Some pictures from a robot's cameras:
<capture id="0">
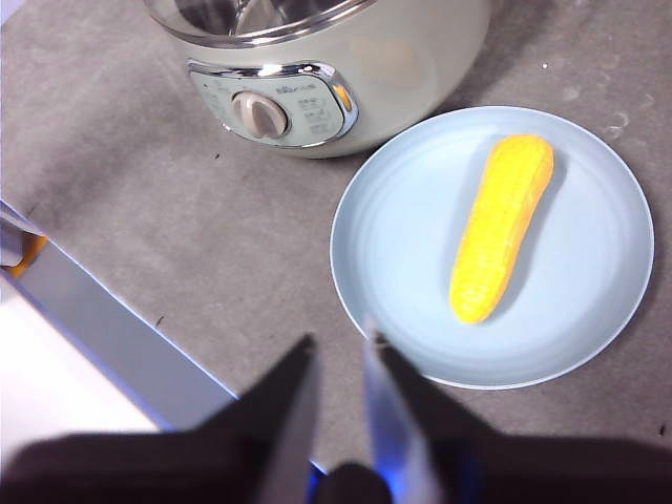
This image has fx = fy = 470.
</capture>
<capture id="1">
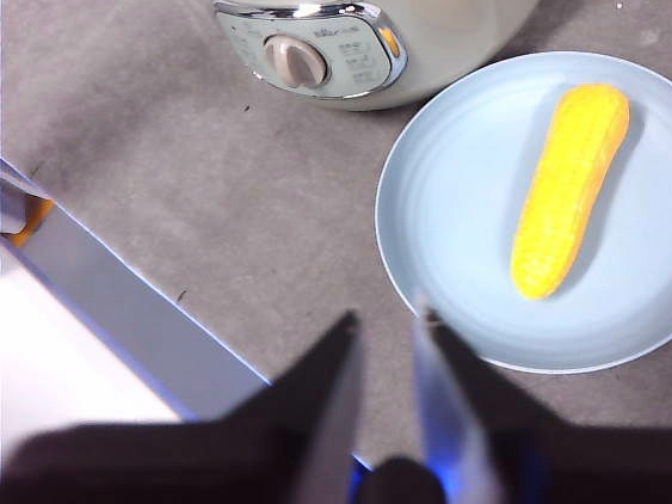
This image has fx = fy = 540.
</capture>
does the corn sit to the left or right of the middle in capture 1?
right
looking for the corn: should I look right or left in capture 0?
right
